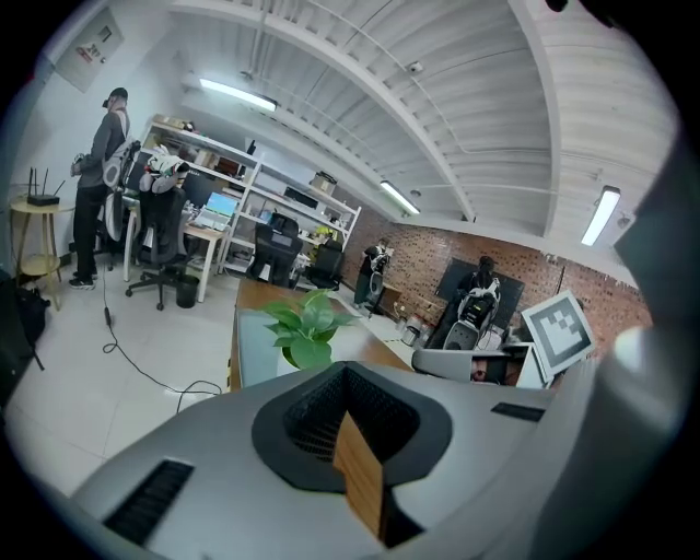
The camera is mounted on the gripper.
If I drew a straight line from the spot at pixel <351, 186> to the flower at <310, 329>, how long would it be in m? Return JSON. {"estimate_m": 3.86}
From the camera, how far is the spot at pixel <403, 307> in m? Return JSON. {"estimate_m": 3.67}
How much extra depth does the spot at pixel <351, 186> have over the spot at pixel <272, 267> in m? Return JSON. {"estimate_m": 1.92}
Tell me the distance from the camera to the flower at <310, 329>. (Unit: m) Return JSON. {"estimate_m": 0.27}
in the picture how much farther away the spot at pixel <240, 322> is than the spot at pixel <323, 318>
(Unit: m) Return JSON. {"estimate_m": 0.15}
How far away from the viewer does the spot at pixel <324, 126> sit in m? Return JSON. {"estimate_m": 2.21}
Give me the range from the camera to the spot at pixel <213, 162>. (Unit: m) Return JSON. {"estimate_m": 1.93}
